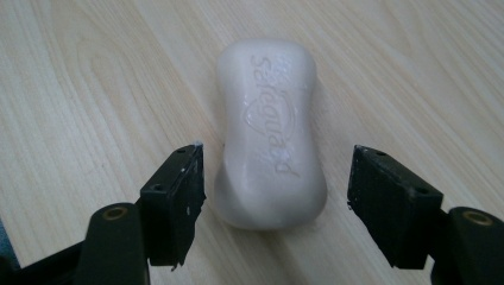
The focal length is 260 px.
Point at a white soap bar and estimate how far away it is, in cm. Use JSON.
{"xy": [270, 194], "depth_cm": 10.5}
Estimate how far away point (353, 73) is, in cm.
15.9
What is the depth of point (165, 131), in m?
0.140
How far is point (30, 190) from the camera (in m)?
0.127
